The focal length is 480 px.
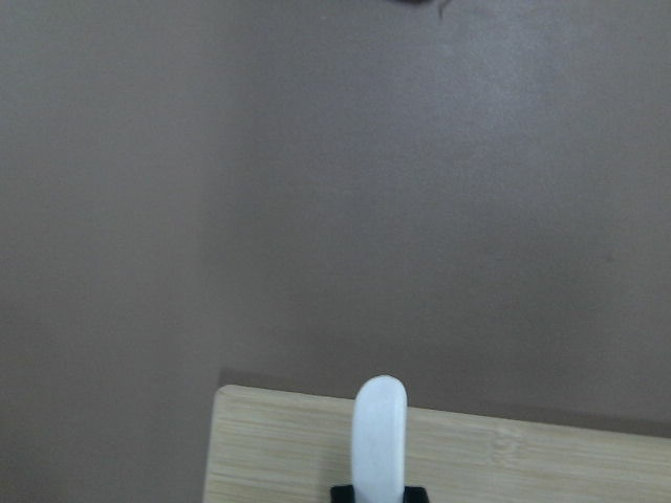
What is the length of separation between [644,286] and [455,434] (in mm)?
122

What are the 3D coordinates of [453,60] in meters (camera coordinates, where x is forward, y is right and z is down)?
(0.269, 0.065, -0.105)

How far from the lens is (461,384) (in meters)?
0.251

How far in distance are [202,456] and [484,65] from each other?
263 mm

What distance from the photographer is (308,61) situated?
0.915 feet

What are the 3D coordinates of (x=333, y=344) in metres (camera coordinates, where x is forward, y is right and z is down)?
(0.261, -0.002, 0.051)

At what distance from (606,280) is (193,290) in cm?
22.0

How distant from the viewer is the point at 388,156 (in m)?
0.268

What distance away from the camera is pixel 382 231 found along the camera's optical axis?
10.40 inches

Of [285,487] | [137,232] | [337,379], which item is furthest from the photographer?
[137,232]

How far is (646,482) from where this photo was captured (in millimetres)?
219

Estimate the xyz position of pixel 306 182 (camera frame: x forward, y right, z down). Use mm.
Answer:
(272, -17, -38)

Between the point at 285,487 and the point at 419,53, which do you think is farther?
the point at 419,53

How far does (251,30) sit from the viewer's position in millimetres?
285

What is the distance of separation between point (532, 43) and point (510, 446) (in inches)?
8.30

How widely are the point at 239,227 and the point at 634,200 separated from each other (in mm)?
211

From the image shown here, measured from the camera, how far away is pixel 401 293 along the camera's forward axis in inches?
10.22

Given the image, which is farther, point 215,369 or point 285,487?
point 215,369

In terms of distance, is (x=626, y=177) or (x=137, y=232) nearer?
(x=626, y=177)

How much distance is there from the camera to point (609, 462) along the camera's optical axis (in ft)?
0.729

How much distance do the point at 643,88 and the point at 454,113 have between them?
99 millimetres

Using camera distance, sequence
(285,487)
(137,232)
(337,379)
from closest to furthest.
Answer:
(285,487), (337,379), (137,232)

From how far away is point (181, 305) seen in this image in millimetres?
273
